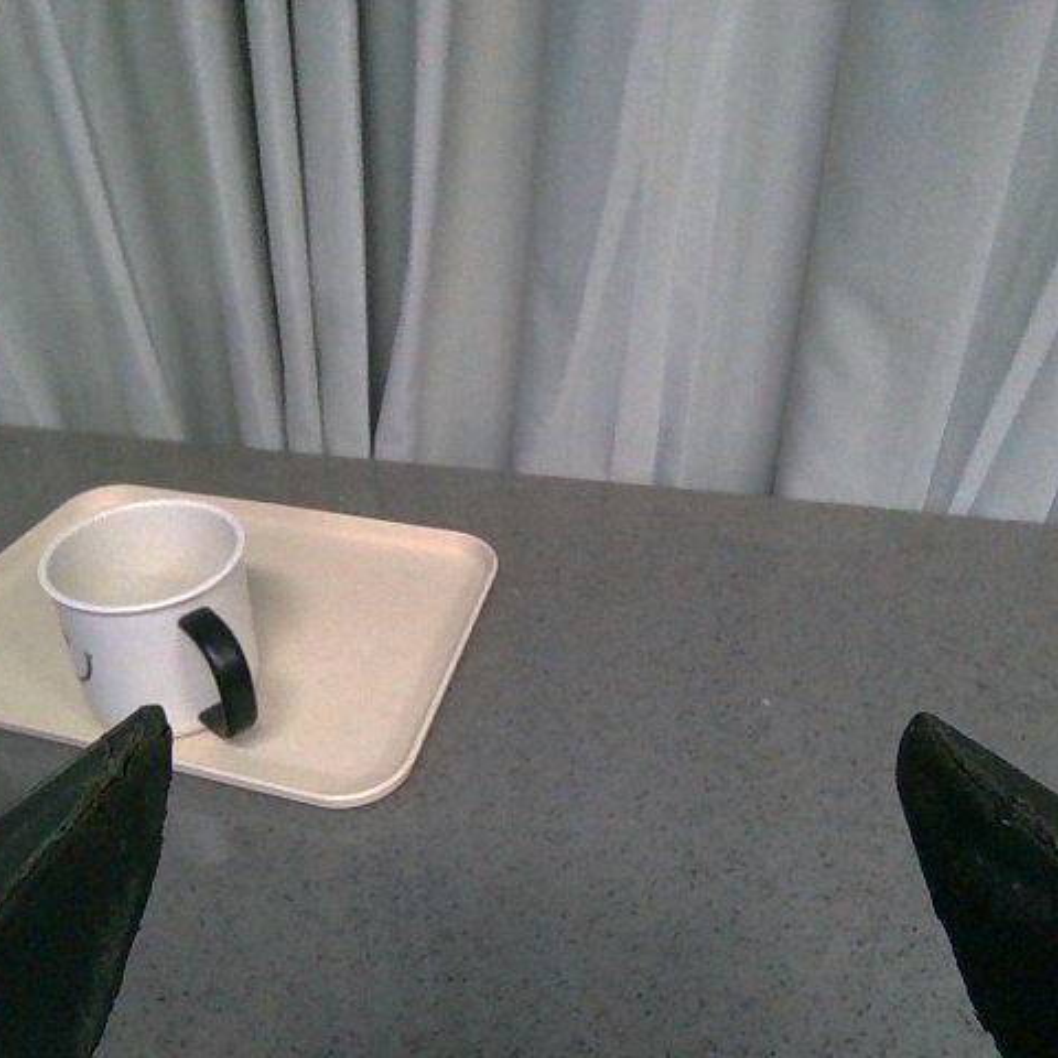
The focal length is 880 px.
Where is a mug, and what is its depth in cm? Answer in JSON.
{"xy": [142, 578], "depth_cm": 46.5}
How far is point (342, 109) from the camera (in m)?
0.53
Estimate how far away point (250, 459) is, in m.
0.69
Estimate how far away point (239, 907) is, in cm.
34.9
